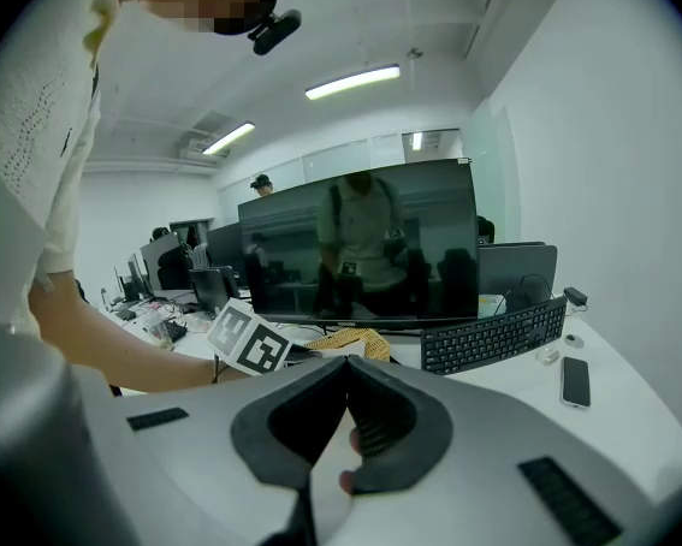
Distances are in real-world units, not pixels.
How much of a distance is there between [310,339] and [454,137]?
3.188 metres

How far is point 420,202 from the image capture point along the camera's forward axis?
341 mm

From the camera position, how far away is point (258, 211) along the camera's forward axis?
467 millimetres

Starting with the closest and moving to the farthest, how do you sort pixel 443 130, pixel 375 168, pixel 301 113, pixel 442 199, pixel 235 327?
pixel 235 327
pixel 442 199
pixel 375 168
pixel 443 130
pixel 301 113

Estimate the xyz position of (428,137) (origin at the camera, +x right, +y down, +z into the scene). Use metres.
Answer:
(1.295, -2.023, 2.141)

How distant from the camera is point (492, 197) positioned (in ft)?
5.378

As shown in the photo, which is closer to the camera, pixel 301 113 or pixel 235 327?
pixel 235 327

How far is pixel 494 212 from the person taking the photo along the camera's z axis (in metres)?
1.647

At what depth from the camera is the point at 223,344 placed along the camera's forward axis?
182 millimetres

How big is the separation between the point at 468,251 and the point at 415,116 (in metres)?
2.886

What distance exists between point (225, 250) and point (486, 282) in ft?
4.200

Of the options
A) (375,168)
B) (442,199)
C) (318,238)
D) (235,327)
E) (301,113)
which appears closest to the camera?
(235,327)

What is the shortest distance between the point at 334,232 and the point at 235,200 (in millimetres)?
3948

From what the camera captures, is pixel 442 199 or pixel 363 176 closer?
pixel 442 199

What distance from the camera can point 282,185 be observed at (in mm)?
2966

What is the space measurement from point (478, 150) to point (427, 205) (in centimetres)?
247.3

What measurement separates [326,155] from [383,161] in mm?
906

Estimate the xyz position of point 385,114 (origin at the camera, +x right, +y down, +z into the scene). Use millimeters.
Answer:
(632, -2334, 2102)

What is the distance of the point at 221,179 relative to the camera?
3.310 meters

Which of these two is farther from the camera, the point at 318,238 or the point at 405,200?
the point at 318,238

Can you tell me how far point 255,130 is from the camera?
2.721 m

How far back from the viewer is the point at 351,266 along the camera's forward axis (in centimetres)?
41.4

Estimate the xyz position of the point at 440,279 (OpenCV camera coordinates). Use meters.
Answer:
(0.213, 0.015, 0.357)
